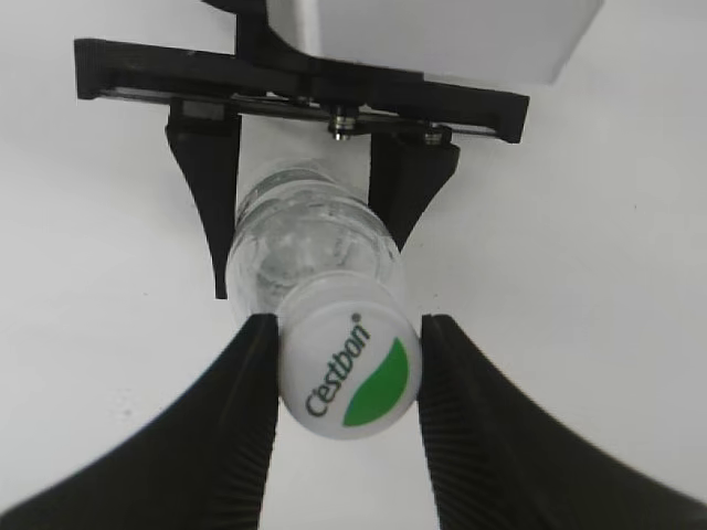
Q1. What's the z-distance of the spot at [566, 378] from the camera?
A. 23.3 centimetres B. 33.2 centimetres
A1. B

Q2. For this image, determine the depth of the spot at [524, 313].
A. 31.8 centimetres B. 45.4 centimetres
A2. A

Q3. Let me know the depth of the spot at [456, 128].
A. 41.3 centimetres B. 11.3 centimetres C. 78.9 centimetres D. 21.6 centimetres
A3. D

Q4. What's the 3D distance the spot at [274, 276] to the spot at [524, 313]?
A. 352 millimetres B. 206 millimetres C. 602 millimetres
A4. B

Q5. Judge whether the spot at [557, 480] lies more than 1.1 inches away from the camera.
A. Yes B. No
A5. A

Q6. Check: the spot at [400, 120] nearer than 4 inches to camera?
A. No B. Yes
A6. A

